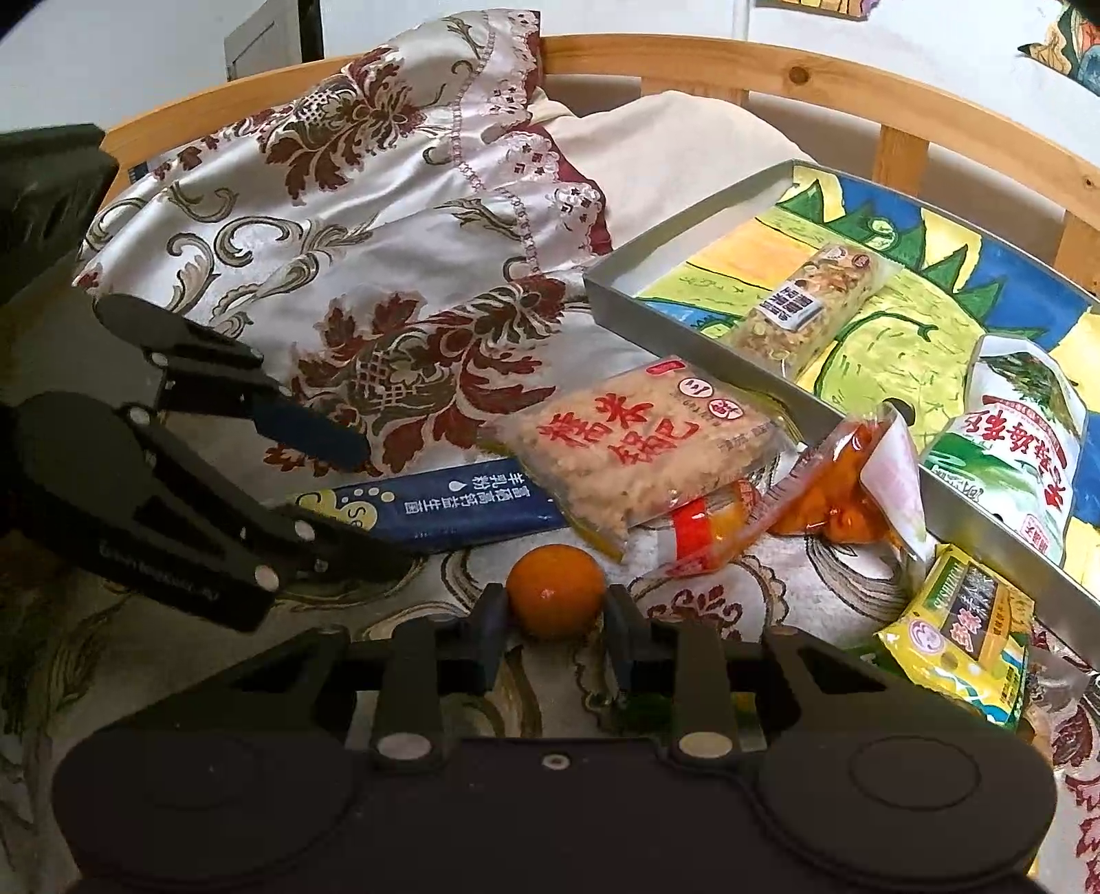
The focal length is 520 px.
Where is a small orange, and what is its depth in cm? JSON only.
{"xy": [555, 598], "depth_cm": 13.7}
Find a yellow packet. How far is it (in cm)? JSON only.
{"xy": [970, 632], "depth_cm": 11.2}
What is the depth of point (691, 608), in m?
0.17
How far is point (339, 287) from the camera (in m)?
0.28
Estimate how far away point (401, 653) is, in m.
0.08
